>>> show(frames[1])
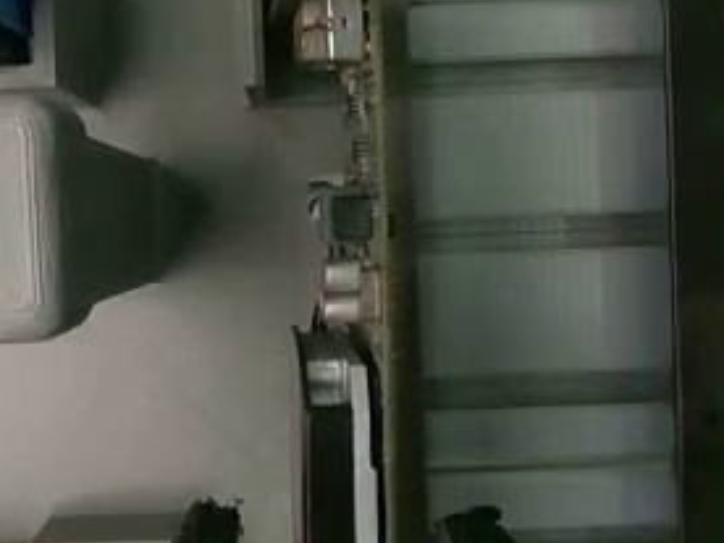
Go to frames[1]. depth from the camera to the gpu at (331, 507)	18 cm
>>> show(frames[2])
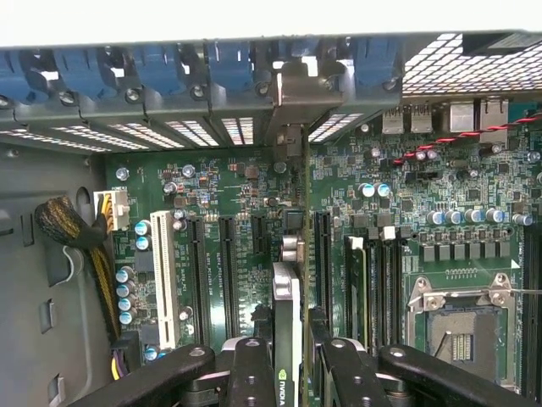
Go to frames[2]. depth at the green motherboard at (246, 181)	22 cm
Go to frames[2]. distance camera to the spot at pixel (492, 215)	22 cm
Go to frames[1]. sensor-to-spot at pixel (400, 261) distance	26 cm
